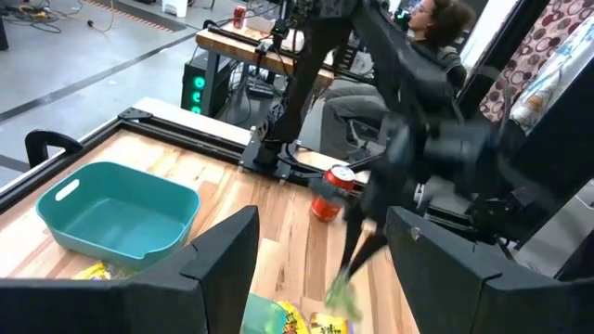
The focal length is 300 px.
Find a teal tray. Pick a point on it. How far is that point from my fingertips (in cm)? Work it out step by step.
Where the fingertips would meet: pixel (326, 222), depth ~ 11.0 cm
Teal tray: pixel (118, 213), depth ~ 53.1 cm
Forward = object depth - fingertip depth = 53.1 - 11.0 = 42.1 cm
Right of the fingertips ~ -33.1 cm
Down from the fingertips ~ 6.0 cm
Distance = sqrt(forward**2 + right**2 + down**2) = sqrt(42.1**2 + (-33.1)**2 + 6.0**2) = 53.9 cm
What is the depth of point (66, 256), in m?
0.447
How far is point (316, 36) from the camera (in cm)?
53.3
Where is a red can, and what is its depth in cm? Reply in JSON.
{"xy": [339, 175], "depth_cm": 62.4}
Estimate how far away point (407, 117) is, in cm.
34.2
